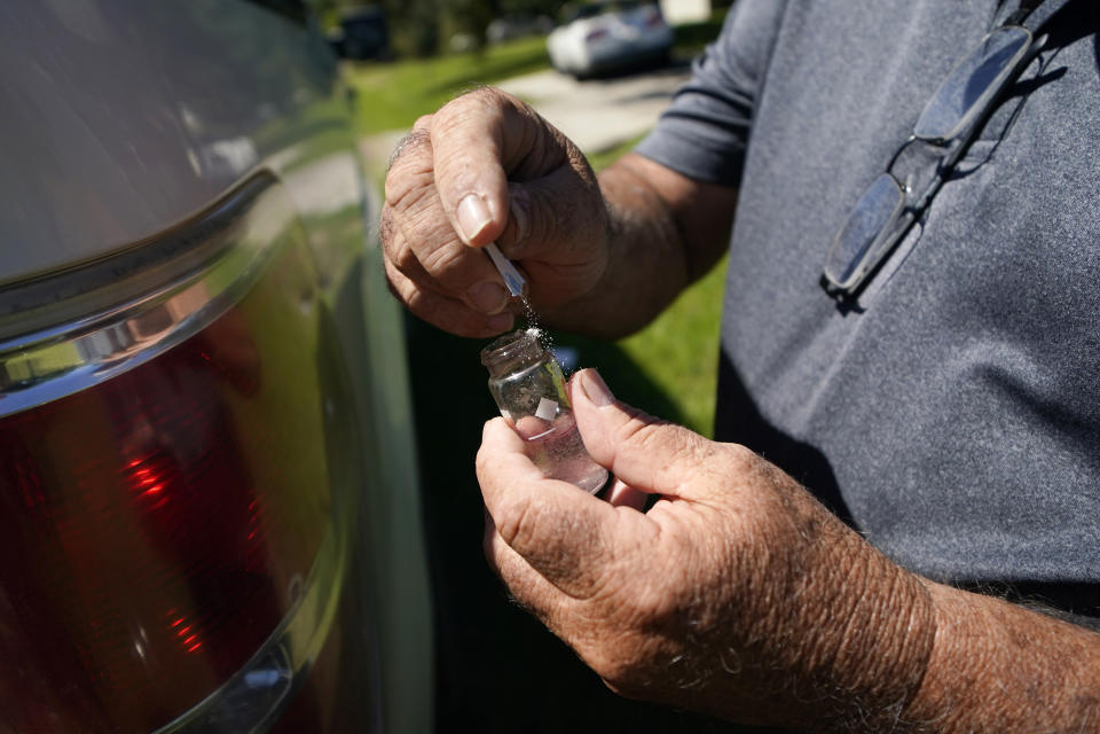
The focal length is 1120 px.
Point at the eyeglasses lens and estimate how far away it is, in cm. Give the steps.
Pixel: (973, 84)
Endpoints: (922, 139), (1024, 29)
Size in the image = sqrt((1024 - 922)**2 + (139 - 29)**2) = 150 px
Real size ~ 5.3 cm
Distance from the camera = focal length * real size / size in the image = 1120 * 5.3 / 150 = 39.6 cm
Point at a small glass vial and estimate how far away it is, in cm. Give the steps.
Pixel: (540, 407)
Endpoints: (501, 337), (586, 491)
Size in the image = sqrt((586 - 501)**2 + (491 - 337)**2) = 176 px
Real size ~ 5.8 cm
Distance from the camera = focal length * real size / size in the image = 1120 * 5.8 / 176 = 36.9 cm
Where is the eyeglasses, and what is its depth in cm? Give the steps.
Pixel: (922, 161)
Endpoints: (829, 294), (1019, 25)
Size in the image = sqrt((1019 - 829)**2 + (294 - 25)**2) = 329 px
Real size ~ 11.9 cm
Distance from the camera = focal length * real size / size in the image = 1120 * 11.9 / 329 = 40.5 cm
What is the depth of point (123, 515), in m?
0.299
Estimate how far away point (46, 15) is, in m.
0.301
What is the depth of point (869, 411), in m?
0.410
